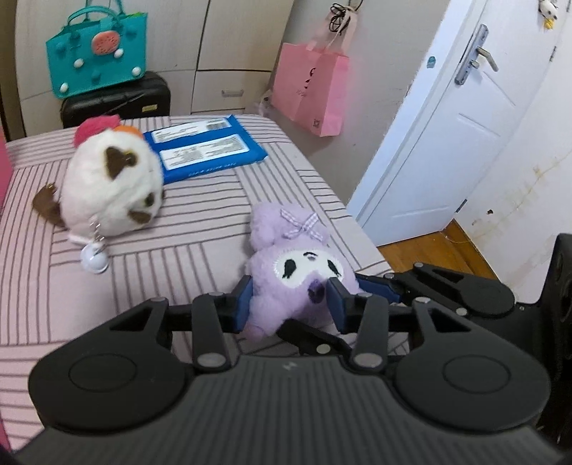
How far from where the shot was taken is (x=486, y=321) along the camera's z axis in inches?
4.68

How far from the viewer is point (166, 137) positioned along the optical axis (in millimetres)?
260

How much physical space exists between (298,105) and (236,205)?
2.335 feet

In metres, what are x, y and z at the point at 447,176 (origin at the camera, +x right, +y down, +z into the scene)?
(0.682, -0.192, 0.995)

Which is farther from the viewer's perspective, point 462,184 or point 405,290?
point 462,184

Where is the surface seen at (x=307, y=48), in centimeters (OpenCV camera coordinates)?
(6.2, -57.8, 75.7)

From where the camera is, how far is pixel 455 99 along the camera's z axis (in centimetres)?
65.4

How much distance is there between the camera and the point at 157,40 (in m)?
0.68

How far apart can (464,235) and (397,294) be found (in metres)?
1.59

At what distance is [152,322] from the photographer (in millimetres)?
75

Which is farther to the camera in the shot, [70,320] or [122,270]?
[122,270]

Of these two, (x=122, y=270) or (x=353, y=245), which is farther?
(x=353, y=245)

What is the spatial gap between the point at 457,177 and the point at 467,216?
0.46 metres

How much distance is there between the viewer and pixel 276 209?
20.0 cm

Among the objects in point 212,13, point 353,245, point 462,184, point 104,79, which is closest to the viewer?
point 353,245

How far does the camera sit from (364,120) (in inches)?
28.42

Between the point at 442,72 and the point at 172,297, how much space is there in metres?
0.78

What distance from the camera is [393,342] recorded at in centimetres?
18.6

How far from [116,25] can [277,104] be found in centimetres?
64.1

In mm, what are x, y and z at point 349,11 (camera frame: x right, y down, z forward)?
(187, -648, 621)

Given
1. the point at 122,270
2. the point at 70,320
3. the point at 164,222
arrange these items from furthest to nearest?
the point at 164,222, the point at 122,270, the point at 70,320

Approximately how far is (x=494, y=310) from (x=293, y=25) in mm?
1156

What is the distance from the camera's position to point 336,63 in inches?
25.80
